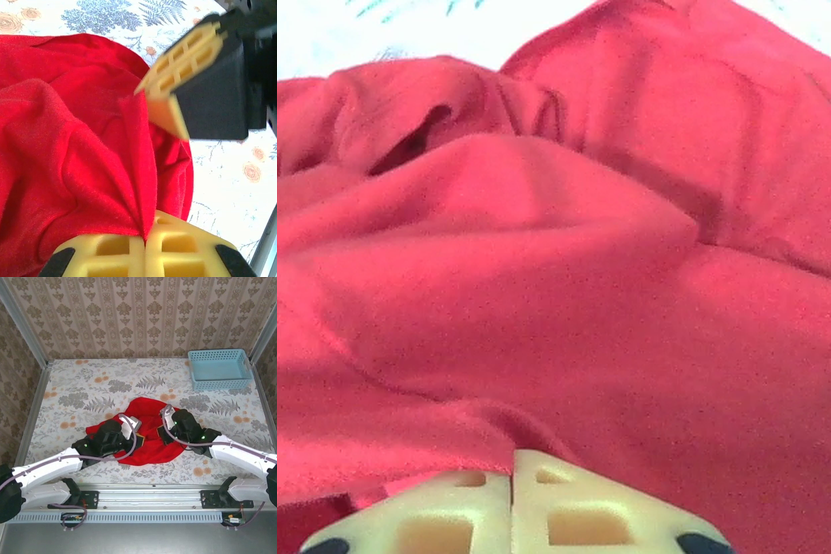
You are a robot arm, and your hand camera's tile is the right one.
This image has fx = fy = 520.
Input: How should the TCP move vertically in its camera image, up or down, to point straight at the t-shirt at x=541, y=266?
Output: up
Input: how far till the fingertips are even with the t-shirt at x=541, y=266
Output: 2.3 inches
